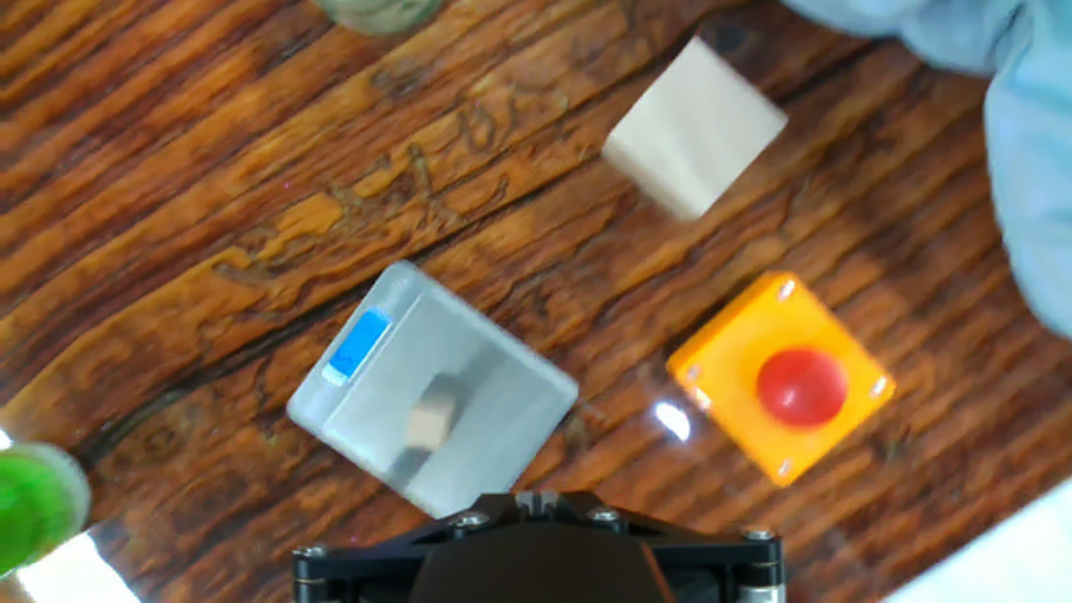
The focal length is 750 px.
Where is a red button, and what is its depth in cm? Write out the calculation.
Location: (801, 384)
Edges: (757, 387), (846, 387)
Size in pixels = 846 - 757 = 89 px
Actual size ≈ 3.9 cm
Distance = focal length · actual size / size in pixels = 750 · 3.9 / 89 = 32.9 cm
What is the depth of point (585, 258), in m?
0.42
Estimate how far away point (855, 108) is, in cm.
41.4
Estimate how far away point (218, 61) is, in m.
0.41
